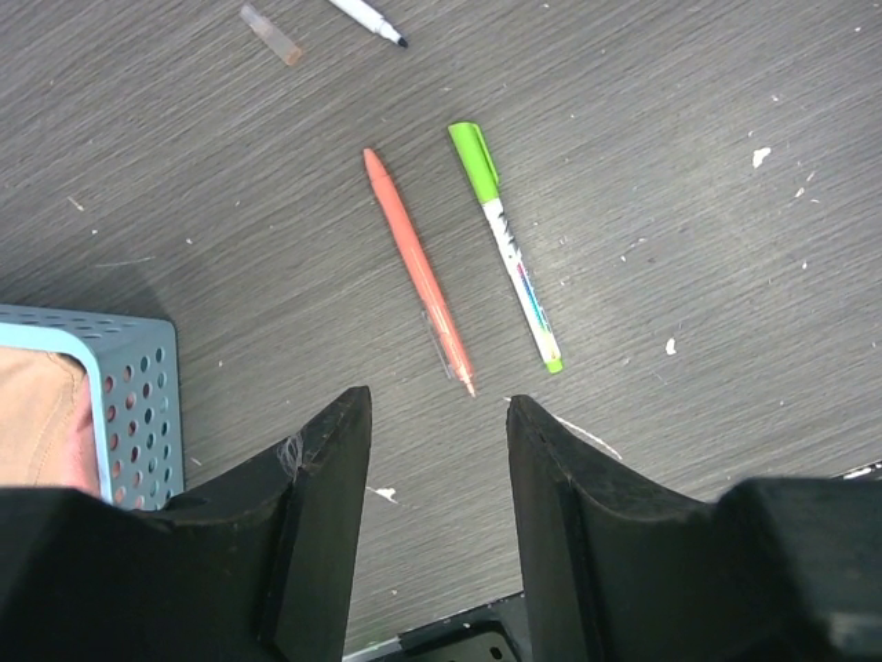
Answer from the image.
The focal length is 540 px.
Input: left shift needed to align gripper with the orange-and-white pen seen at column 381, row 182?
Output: Yes
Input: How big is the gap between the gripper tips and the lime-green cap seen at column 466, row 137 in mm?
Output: 166 mm
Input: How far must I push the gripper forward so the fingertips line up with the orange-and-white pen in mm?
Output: 154 mm
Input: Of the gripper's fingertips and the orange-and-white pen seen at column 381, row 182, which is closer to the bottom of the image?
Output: The gripper's fingertips
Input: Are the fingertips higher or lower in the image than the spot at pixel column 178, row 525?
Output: Higher
